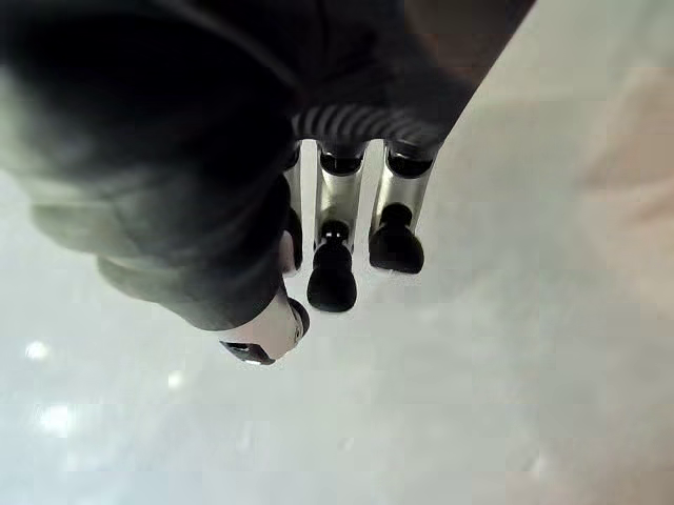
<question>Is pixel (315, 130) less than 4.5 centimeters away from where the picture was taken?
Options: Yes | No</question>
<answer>No</answer>
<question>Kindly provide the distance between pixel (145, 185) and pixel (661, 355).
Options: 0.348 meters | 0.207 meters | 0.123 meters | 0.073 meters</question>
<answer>0.207 meters</answer>
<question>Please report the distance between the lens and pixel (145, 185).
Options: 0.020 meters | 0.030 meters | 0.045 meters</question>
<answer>0.045 meters</answer>
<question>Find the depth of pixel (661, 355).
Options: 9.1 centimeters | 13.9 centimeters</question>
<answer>13.9 centimeters</answer>
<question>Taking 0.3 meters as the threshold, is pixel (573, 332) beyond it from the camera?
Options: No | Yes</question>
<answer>No</answer>
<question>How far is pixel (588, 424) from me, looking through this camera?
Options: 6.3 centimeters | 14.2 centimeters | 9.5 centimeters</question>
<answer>14.2 centimeters</answer>
